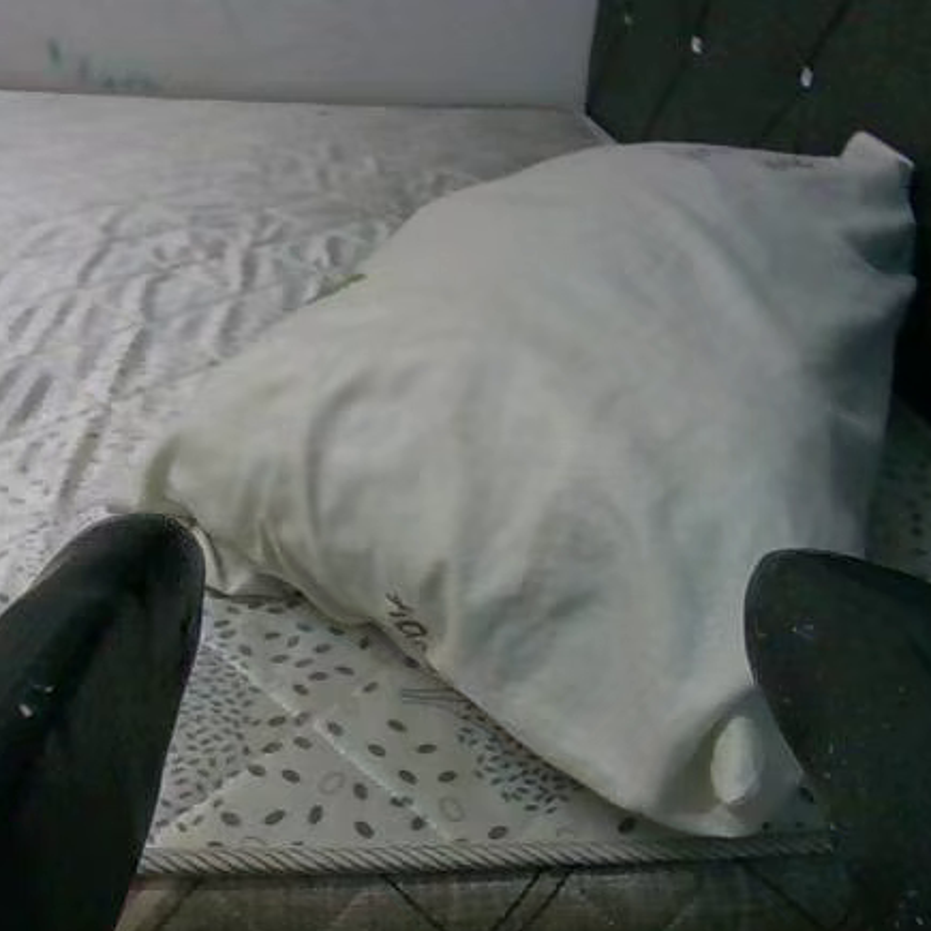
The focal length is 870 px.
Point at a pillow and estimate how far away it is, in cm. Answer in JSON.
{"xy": [591, 450], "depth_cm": 31.9}
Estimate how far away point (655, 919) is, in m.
0.34
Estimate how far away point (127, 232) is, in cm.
87.2
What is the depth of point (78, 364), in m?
0.64
